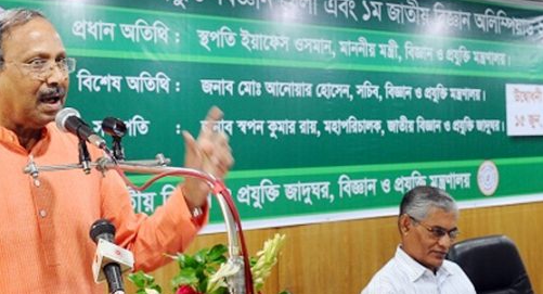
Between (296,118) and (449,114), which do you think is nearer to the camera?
(296,118)

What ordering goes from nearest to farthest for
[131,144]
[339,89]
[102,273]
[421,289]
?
[102,273], [421,289], [131,144], [339,89]

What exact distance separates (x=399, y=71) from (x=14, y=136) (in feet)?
9.96

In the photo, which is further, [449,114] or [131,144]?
[449,114]

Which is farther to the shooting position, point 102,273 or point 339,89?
point 339,89

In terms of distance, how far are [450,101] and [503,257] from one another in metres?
1.50

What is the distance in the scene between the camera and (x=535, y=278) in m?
5.31

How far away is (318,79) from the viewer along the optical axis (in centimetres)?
420

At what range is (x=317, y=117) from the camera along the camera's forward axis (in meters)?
4.18

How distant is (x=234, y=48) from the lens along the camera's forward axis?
387 centimetres

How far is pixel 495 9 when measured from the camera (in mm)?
5143

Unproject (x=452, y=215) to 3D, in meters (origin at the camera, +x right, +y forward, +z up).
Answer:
(0.67, 2.99, -0.25)

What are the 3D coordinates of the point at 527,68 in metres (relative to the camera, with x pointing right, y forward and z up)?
(1.68, 5.30, 0.51)

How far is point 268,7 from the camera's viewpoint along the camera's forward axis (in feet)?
13.1

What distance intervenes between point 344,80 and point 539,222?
1901 millimetres

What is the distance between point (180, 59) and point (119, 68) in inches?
12.6

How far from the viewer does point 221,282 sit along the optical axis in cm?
125

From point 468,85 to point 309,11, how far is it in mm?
1323

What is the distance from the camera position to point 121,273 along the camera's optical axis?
4.38 ft

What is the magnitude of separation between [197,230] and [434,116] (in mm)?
3191

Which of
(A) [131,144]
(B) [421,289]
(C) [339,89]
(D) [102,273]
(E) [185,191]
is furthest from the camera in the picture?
(C) [339,89]

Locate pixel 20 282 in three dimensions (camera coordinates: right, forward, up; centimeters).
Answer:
(-55, 176, -30)

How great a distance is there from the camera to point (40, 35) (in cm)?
182
